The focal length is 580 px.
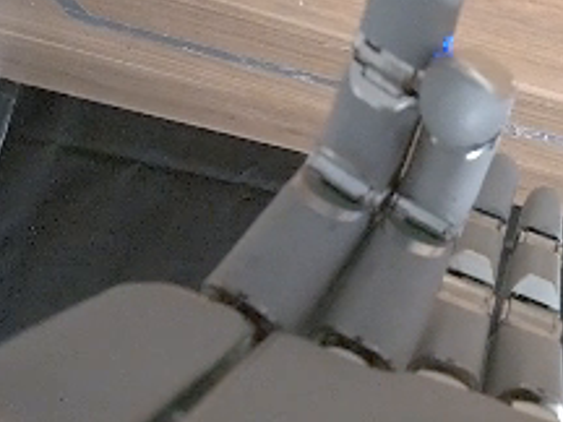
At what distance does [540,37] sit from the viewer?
0.937 ft

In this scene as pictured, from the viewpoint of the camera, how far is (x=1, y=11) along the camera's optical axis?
21.44 inches

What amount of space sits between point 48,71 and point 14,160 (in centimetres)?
14.2

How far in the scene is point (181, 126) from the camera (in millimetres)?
745

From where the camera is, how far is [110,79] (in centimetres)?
64.6

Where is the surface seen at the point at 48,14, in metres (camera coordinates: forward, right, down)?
(0.515, -0.153, -0.131)

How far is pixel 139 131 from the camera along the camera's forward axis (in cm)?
75.7

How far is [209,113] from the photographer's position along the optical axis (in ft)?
2.139

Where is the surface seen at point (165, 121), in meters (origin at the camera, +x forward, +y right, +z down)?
(0.747, -0.114, -0.092)

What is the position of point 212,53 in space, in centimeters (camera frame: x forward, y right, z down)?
(48.1, -4.2, -10.7)

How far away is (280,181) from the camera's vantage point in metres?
0.709

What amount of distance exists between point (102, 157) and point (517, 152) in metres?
0.481

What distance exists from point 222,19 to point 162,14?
46 millimetres

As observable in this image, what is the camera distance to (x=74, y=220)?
763 mm

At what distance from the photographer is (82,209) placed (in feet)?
2.502
